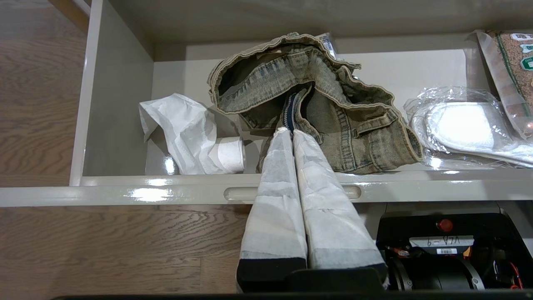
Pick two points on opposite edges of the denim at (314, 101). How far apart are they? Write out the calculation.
True size ≈ 22.0 cm
Endpoints: (234, 54), (415, 162)
Size in pixels = √((415 − 234)² + (162 − 54)²) = 211 px
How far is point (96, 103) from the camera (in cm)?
35.9
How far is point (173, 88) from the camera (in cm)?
50.4
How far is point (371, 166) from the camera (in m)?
0.282
